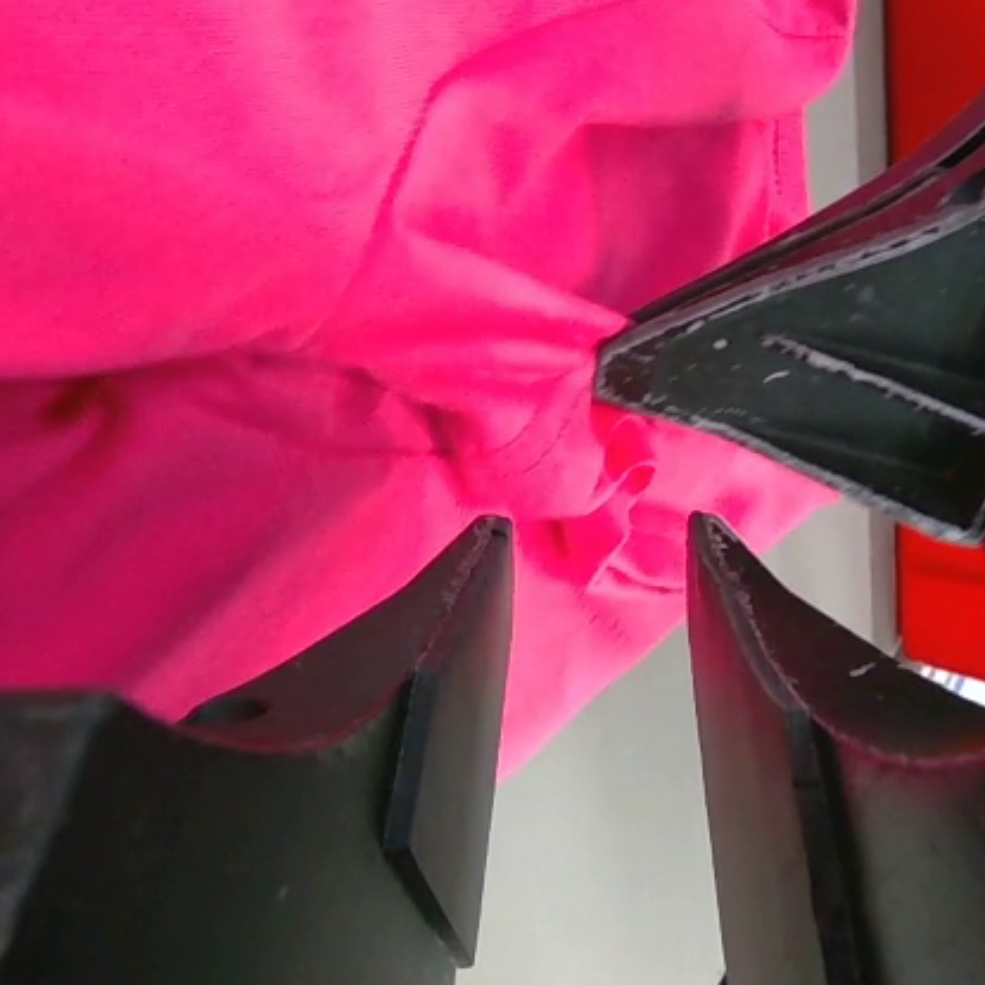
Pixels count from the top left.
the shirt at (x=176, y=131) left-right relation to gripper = left
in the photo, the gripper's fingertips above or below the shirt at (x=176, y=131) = below
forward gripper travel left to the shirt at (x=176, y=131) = 0.010 m
